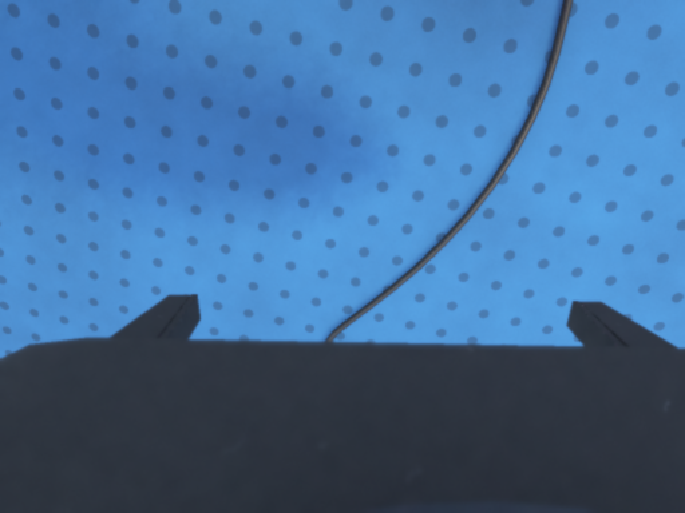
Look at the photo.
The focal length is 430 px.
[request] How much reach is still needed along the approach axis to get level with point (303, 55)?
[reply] About 110 mm.
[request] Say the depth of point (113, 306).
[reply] About 257 mm.
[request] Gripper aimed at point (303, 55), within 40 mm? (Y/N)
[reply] N.
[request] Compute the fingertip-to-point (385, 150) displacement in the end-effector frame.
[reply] Right 8 mm / up 27 mm / forward 108 mm.
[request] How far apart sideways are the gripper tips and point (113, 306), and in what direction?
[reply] Left 151 mm.
